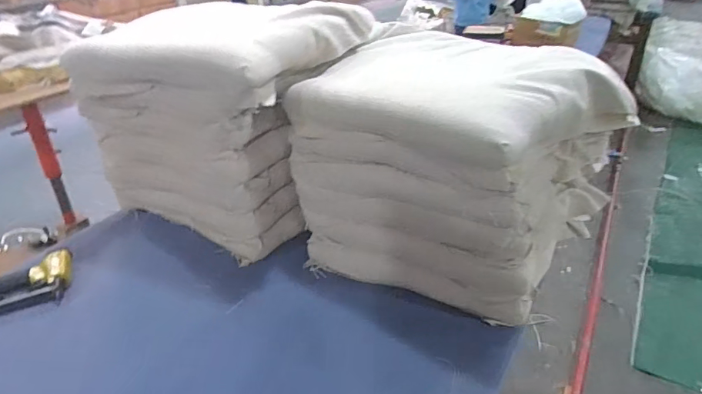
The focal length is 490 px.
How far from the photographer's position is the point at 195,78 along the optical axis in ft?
2.826

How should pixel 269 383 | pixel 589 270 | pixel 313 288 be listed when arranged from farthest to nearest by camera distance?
1. pixel 589 270
2. pixel 313 288
3. pixel 269 383

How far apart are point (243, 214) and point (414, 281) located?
0.365 meters

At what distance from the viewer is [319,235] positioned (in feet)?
3.331

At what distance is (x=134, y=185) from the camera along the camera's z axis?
3.670 ft

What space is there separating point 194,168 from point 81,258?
0.358 meters

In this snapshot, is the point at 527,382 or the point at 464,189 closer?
the point at 464,189

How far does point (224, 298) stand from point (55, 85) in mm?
829

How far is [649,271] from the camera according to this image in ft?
7.091

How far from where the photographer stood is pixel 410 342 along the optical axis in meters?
0.836

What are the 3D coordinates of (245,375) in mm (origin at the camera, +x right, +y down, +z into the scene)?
(-172, 291, 800)

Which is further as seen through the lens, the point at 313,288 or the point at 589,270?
the point at 589,270

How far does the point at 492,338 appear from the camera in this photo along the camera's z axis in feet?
2.796

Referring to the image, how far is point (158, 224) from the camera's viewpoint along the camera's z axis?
1204 mm

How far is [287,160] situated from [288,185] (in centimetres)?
6.0

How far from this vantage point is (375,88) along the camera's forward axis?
31.71 inches

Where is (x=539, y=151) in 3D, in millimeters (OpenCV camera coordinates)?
(299, -71, 776)

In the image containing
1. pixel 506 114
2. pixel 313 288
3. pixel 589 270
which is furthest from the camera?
pixel 589 270

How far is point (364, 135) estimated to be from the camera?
2.765 feet

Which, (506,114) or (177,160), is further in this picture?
(177,160)

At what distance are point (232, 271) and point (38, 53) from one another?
2.721ft

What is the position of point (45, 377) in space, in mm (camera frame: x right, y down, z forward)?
(-513, 303, 820)

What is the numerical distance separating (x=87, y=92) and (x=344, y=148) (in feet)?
1.767
